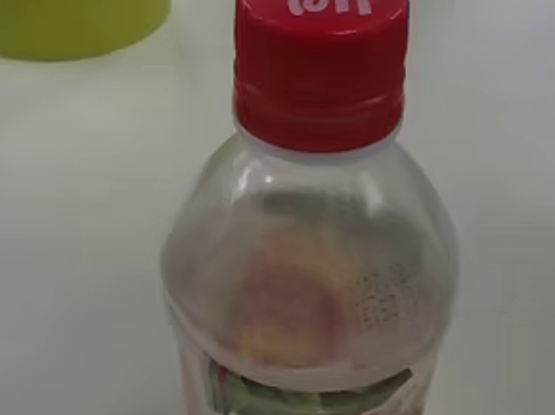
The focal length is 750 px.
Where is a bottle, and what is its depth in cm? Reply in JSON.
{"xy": [310, 291], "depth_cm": 14.3}
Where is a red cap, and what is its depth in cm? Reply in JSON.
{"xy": [307, 54], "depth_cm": 11.9}
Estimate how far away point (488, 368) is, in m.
0.34
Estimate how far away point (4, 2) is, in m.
0.48
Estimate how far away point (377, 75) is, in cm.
12.5
